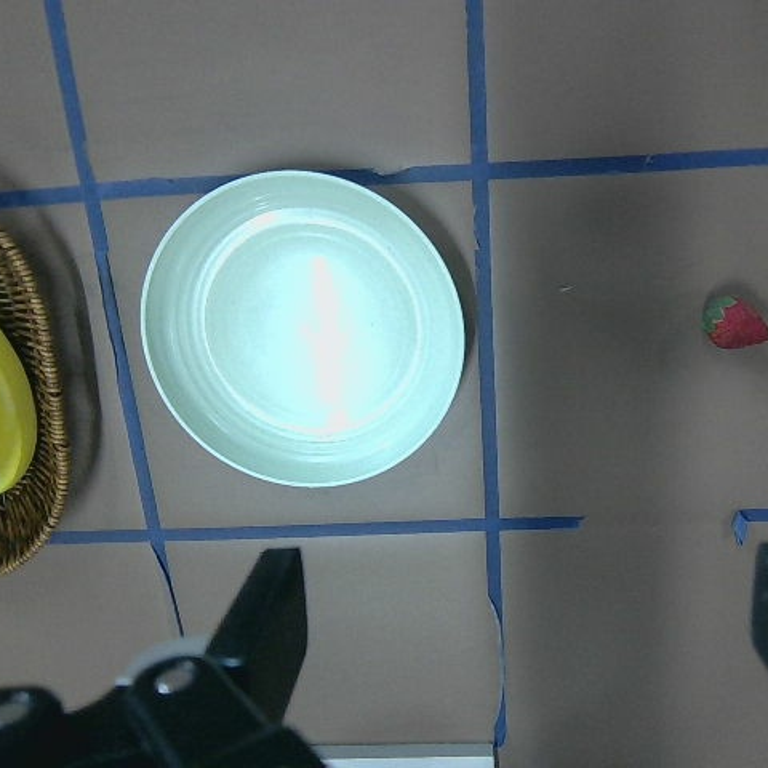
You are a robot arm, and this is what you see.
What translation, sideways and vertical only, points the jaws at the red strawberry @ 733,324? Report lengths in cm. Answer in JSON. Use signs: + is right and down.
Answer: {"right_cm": 13.5, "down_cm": -1.3}
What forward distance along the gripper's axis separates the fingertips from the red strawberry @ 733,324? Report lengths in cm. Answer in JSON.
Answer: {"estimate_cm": 29.5}
